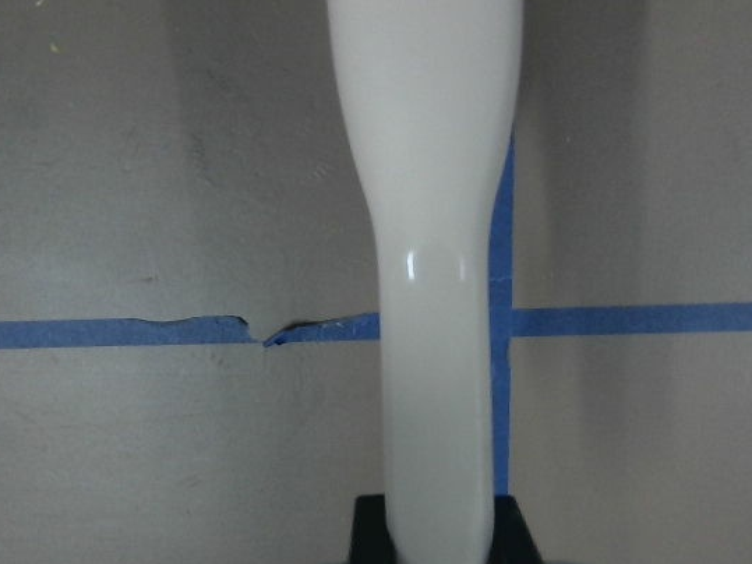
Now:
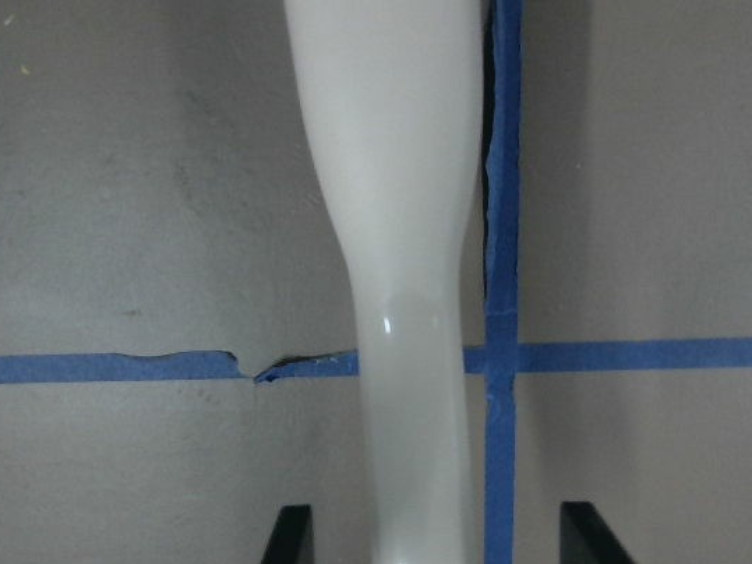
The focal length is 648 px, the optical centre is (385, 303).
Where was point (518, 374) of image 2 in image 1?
[513, 339]
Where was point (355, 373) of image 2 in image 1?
[360, 336]
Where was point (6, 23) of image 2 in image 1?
[37, 4]
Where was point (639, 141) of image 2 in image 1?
[625, 117]
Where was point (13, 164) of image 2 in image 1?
[40, 136]
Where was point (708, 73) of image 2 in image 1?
[687, 53]
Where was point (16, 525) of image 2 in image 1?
[33, 487]
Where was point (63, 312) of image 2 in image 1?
[84, 278]
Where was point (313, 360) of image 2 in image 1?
[319, 325]
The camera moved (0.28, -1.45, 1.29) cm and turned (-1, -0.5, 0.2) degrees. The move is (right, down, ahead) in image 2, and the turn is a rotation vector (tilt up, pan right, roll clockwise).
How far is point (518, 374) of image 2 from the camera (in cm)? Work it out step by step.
In image 1: (513, 339)
Lens distortion: small
Without the rotation = (513, 339) rotated by (1, 0.5, -0.2) degrees = (519, 327)
Shift in y = 327 - 374 = -47 px
Pixels from centre = 327 - 303 = 24 px
Depth = (focal length * move down - pixels from centre * move ahead) / shift = (648 * (-1.45) - 24 * 1.29) / (-47) = (-939.6 - 30.96) / (-47) = -970.56 / (-47) = 20.7 cm
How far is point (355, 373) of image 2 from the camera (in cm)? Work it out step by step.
In image 1: (360, 336)
Lens distortion: small
Without the rotation = (360, 336) rotated by (1, 0.5, -0.2) degrees = (366, 325)
Shift in y = 325 - 373 = -48 px
Pixels from centre = 325 - 303 = 22 px
Depth = (focal length * move down - pixels from centre * move ahead) / shift = (648 * (-1.45) - 22 * 1.29) / (-48) = (-939.6 - 28.38) / (-48) = -967.98 / (-48) = 20.2 cm
